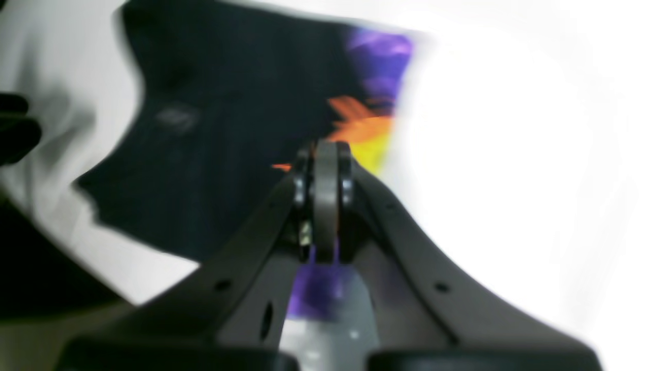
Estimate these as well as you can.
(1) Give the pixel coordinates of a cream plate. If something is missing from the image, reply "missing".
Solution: missing
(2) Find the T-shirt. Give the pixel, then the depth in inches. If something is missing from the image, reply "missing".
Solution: column 221, row 145, 10.0 inches
